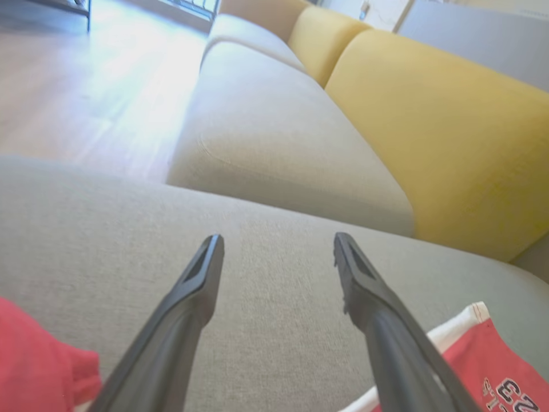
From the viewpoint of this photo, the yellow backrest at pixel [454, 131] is 27.3 inches away.
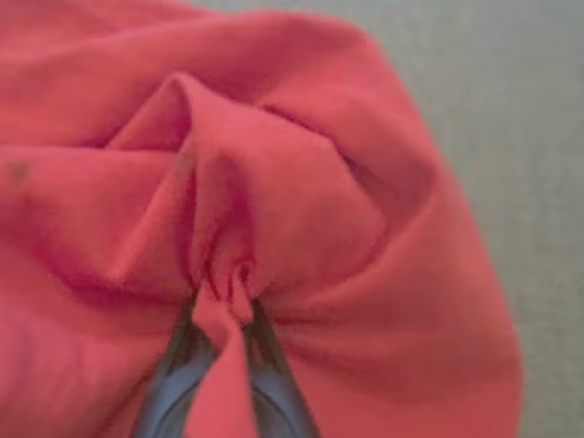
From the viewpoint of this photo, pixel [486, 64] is 8.2 inches away.
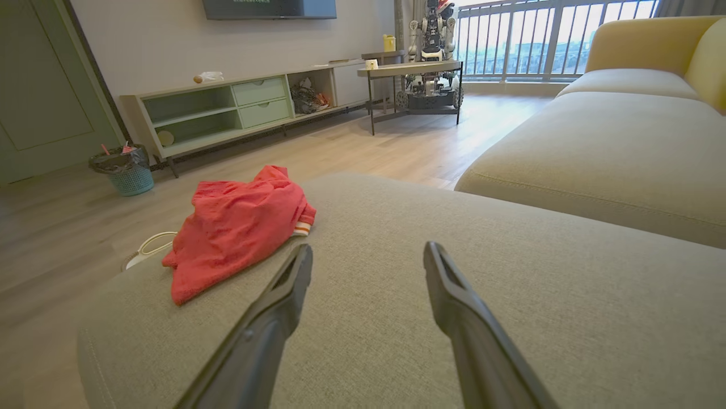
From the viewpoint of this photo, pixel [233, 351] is 2.6 inches away.
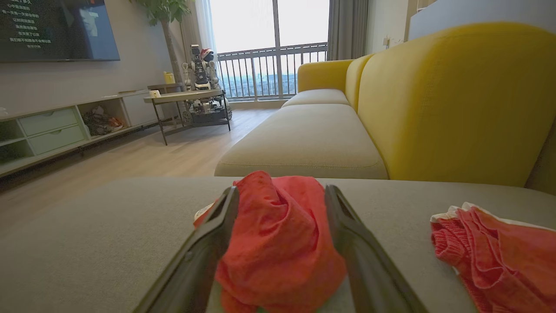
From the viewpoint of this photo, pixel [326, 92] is 88.0 inches away.
